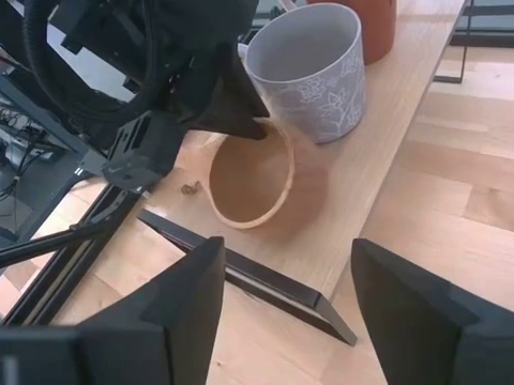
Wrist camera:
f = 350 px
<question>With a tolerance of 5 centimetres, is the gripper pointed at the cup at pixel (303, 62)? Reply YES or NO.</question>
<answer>NO</answer>
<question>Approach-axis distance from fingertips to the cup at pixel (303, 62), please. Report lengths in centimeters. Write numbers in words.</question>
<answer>twenty-eight centimetres</answer>
